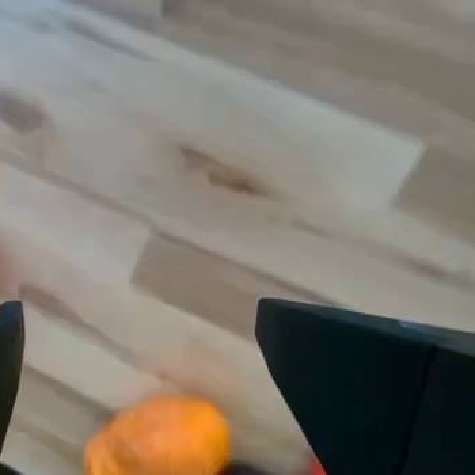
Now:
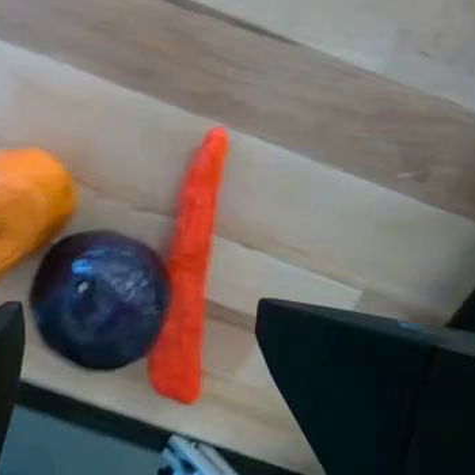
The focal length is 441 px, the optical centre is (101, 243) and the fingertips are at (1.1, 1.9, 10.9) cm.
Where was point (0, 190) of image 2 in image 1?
[180, 451]
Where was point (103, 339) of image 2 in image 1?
out of view
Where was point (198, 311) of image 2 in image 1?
out of view
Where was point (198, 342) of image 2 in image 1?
out of view
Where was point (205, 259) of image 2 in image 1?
out of view
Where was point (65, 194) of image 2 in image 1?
[226, 444]
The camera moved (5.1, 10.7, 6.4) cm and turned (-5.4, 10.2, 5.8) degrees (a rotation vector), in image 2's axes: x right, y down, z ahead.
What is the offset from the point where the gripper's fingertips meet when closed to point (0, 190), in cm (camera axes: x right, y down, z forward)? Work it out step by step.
Match in image 1: (180, 451)
Lens distortion: small
Without the rotation = (180, 451) rotated by (5.4, -10.2, -5.8) degrees = (117, 394)
Disparity in y = 394 - 190 = 204 px
Pixels from centre = 394 - 243 = 151 px
Depth = (focal length · move down - pixels from centre · move ahead) / disparity = (441 · 10.7 - 151 · 6.4) / 204 = (4718.7 - 966.4) / 204 = 3752.3 / 204 = 18.4 cm
Right of the camera = (x - centre x) · depth / focal length = (0 - 101) · 18.4 / 441 = -4.2 cm
Down from the camera = (y - centre y) · depth / focal length = (190 - 243) · 18.4 / 441 = -2.2 cm
Offset = (right, down, depth) - fingertips = (-4.2, -2.2, 18.4) - (1.1, 1.9, 10.9) = (-5.3, -4.1, 7.5) cm
Between the fingers? no
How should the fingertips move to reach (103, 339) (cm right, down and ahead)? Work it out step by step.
Match in image 1: out of view, so can't triangulate
Depth ≈ 19.7 cm
Right of the camera = (x - centre x) · depth / focal length = (103 - 101) · 19.7 / 441 = 0.1 cm
Down from the camera = (y - centre y) · depth / focal length = (339 - 243) · 19.7 / 441 = 4.3 cm
Offset = (right, down, depth) - fingertips = (0.1, 4.3, 19.7) - (1.1, 1.9, 10.9) = (-1.0, 2.4, 8.8) cm
Between the fingers? no
